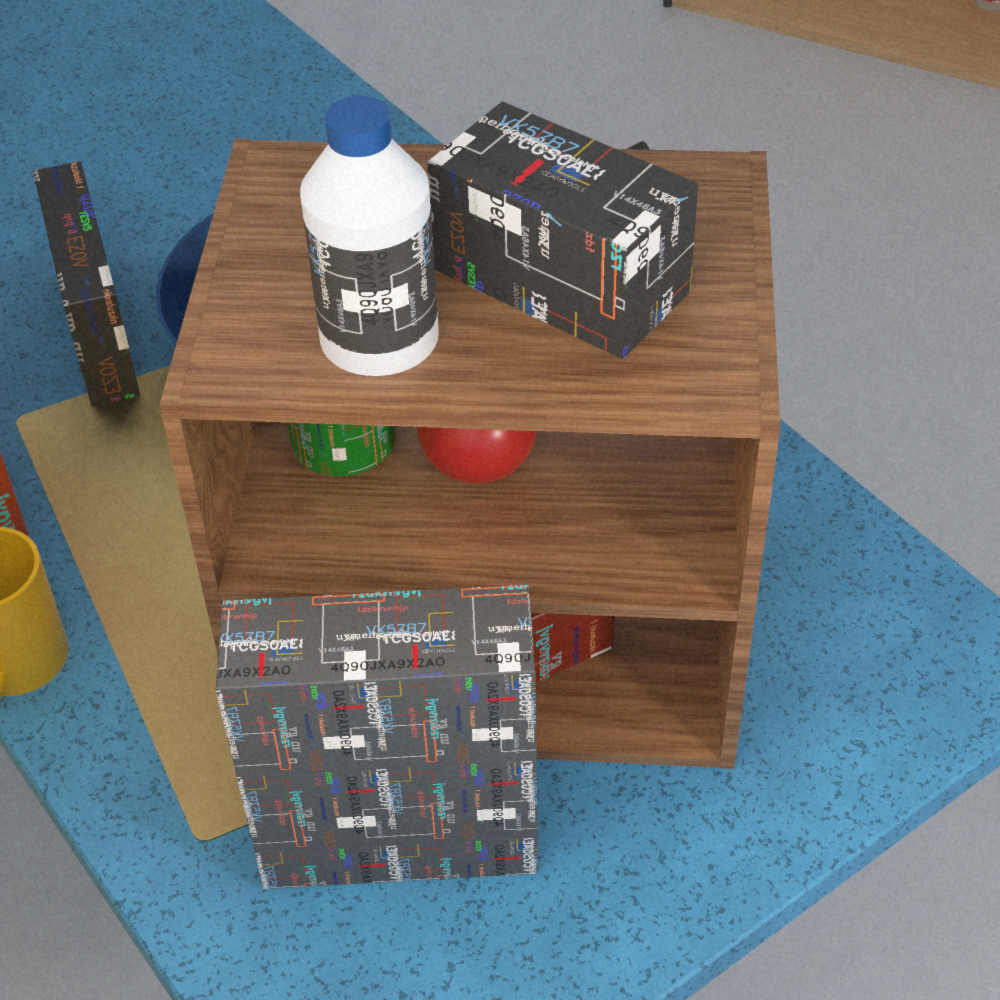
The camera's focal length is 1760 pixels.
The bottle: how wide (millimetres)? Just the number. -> 60
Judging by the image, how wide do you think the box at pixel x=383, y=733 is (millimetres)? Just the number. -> 161
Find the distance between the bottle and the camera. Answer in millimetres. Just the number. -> 828
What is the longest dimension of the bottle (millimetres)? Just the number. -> 143
